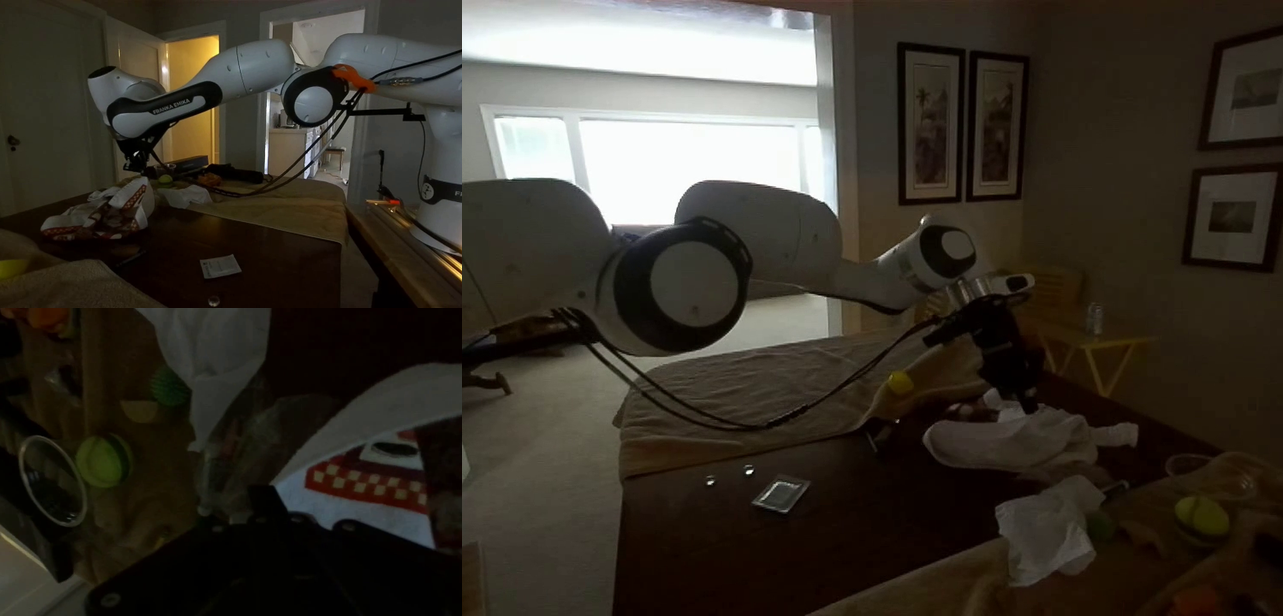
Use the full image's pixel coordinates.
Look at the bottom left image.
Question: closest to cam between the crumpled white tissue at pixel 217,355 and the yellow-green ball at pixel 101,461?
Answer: I'd say the crumpled white tissue.

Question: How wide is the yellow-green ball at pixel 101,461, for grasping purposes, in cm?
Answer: Looks like 6.1 cm.

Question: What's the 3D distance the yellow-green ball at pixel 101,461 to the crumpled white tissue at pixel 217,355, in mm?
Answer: They're about 174 mm apart.

